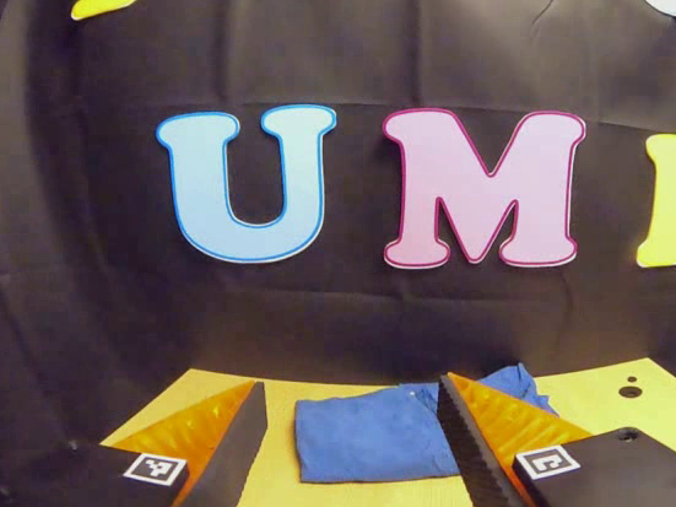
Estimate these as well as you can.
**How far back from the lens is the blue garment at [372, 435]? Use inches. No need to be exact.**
It's about 24 in away.

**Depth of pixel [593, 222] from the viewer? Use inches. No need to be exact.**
Roughly 25 in.

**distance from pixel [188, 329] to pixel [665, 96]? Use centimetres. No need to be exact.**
Just about 116 cm.

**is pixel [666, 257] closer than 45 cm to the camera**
No.

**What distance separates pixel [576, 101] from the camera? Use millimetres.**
Pixel [576, 101] sits about 561 mm away.

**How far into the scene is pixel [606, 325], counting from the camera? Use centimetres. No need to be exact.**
Looks like 69 cm.

